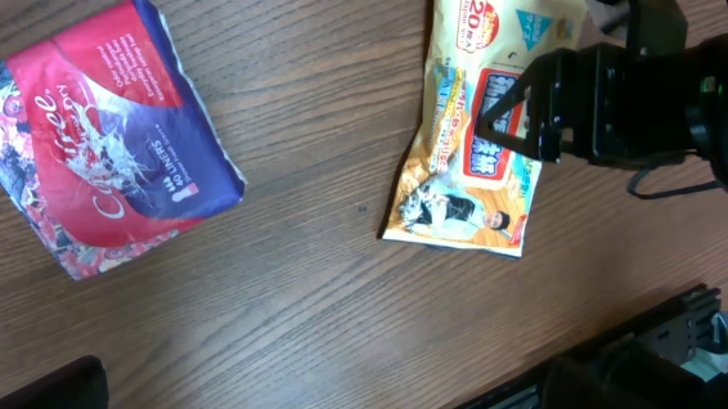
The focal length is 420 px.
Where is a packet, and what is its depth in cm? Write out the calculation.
Position in the image: (82, 120)
Endpoints: (44, 42), (148, 249)
Size in the image = sqrt((148 - 44)**2 + (249 - 42)**2) = 232 px
Actual size ~ 12.5 cm
Depth = focal length * actual size / size in the image = 420 * 12.5 / 232 = 22.6 cm
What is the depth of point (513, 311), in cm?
42.4
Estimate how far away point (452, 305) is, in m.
0.402
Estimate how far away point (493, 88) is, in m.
0.321
